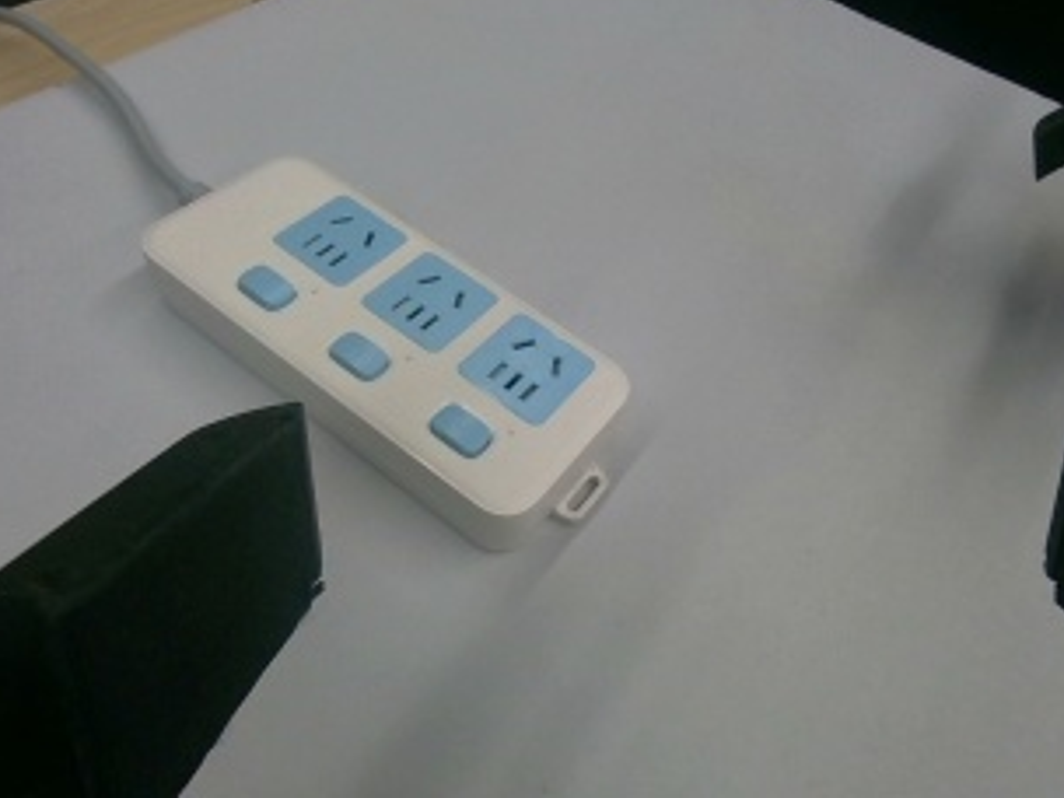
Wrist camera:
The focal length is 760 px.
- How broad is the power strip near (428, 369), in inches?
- I'd put it at 2.9 inches.
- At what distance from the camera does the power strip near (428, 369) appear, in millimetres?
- 245 millimetres.
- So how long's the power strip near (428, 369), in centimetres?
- 17.5 centimetres or so.
